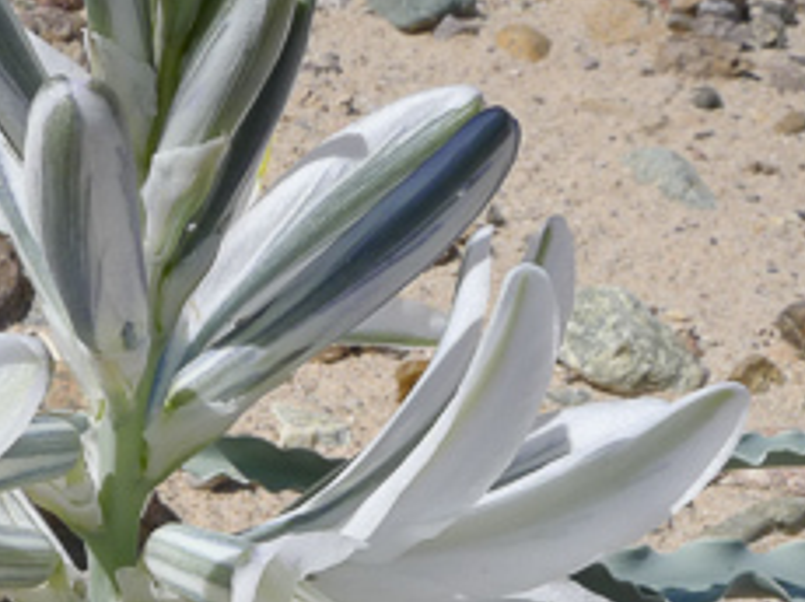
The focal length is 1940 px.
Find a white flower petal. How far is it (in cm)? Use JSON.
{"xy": [568, 509], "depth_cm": 26.4}
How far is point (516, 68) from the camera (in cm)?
74.3
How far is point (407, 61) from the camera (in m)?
0.735
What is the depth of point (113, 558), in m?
0.306
